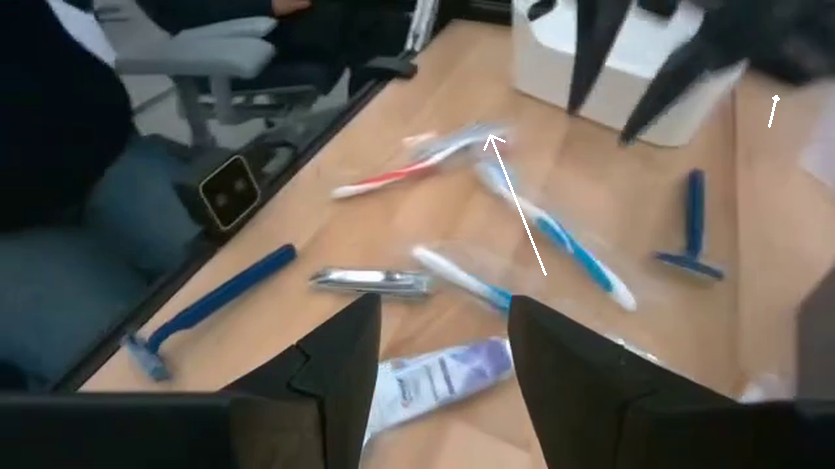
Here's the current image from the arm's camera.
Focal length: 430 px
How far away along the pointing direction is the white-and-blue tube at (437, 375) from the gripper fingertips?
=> Approx. 88 millimeters.
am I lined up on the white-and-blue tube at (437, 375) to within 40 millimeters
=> No.
